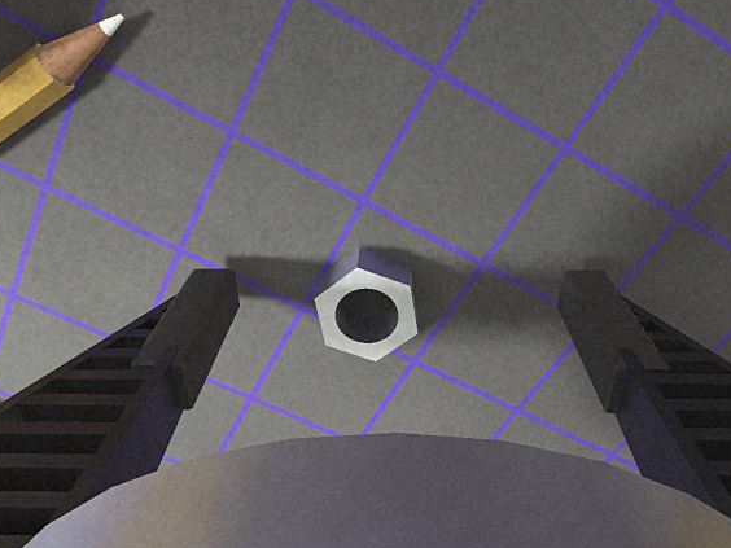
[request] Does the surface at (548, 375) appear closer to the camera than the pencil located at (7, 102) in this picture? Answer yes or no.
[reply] No
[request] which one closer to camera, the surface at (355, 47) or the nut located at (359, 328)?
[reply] The nearer one is the surface at (355, 47).
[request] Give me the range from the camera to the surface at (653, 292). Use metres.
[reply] I'd estimate 0.124 metres.
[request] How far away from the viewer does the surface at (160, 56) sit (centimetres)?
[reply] 10.7 centimetres from the camera.
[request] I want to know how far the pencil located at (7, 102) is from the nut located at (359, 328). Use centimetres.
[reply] Best guess: 7.7 centimetres.
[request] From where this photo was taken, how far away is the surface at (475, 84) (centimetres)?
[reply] It's about 10.7 centimetres away.
